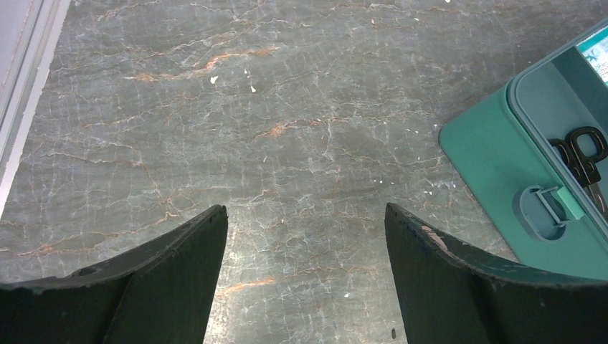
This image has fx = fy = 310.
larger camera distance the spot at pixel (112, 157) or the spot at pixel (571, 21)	the spot at pixel (571, 21)
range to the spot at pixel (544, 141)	24.3 cm
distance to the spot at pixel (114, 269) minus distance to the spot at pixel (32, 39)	-28.7 cm
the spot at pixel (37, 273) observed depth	31.3 cm
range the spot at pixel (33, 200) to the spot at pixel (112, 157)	9.0 cm
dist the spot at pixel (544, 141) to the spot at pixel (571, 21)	31.2 cm
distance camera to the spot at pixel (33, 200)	32.4 cm
